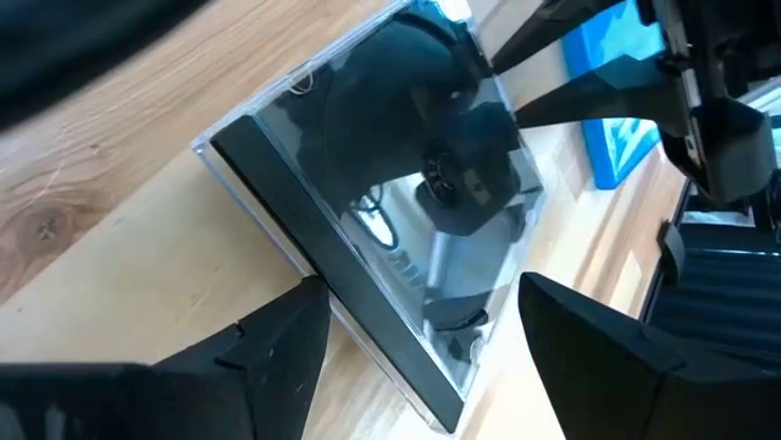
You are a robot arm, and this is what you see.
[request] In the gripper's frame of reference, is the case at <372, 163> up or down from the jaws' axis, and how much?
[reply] The gripper should go 3.0cm up.
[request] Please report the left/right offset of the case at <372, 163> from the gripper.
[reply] Maybe 1.7cm left.
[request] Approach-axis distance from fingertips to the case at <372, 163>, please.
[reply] The case at <372, 163> is 3.1cm ahead.
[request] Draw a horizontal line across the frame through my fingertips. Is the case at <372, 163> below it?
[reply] No.
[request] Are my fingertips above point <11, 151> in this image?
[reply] No.
